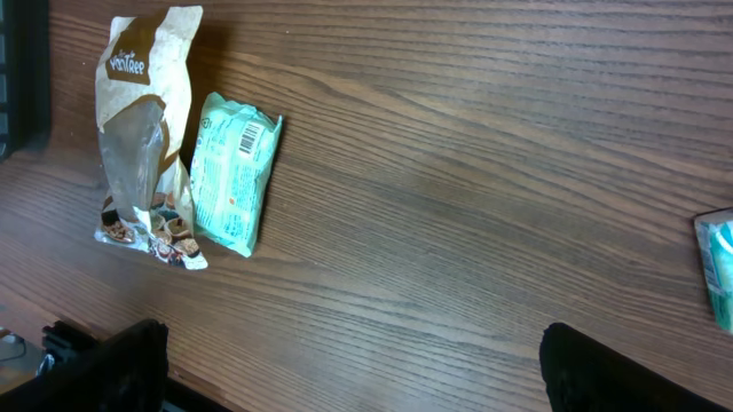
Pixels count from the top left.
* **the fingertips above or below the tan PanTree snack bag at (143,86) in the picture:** below
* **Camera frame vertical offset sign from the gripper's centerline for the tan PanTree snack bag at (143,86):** up
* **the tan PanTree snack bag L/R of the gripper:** left
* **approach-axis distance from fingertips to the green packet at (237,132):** 23.2 cm
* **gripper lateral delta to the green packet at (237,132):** left: 10.5 cm
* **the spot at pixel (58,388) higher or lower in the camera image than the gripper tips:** lower
